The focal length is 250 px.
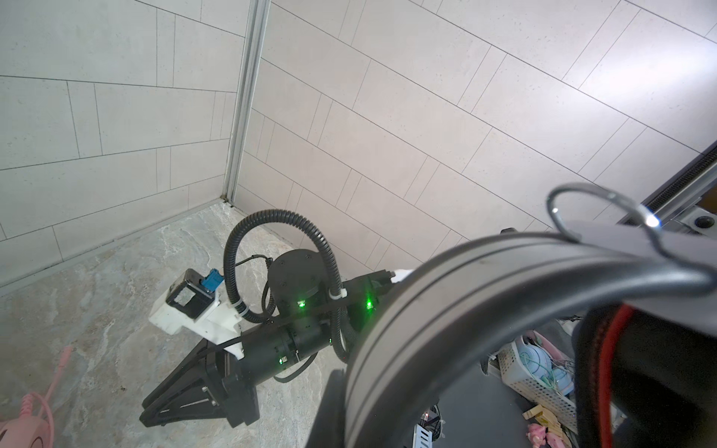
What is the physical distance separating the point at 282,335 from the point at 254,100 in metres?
0.72

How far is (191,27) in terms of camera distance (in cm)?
53.7

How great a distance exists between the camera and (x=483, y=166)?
63.4cm

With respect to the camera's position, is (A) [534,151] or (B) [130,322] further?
(A) [534,151]

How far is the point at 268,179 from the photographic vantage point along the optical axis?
85.6 cm

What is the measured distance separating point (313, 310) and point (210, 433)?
356 mm

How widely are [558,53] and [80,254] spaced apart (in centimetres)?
109.5

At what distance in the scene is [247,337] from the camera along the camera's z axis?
265mm

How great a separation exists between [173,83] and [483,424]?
1063mm

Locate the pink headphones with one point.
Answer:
(19, 431)

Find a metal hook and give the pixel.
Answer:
(582,201)

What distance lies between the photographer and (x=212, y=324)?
244 mm

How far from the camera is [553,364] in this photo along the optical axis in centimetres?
74.3

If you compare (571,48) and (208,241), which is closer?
(571,48)

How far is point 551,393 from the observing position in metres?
0.68

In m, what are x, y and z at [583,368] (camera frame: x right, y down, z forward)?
(0.094, 0.048, 0.099)

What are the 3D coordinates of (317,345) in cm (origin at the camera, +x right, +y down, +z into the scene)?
(-3.3, 11.5, 28.8)

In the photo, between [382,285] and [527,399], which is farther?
[527,399]

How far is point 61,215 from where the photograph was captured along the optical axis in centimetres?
49.6
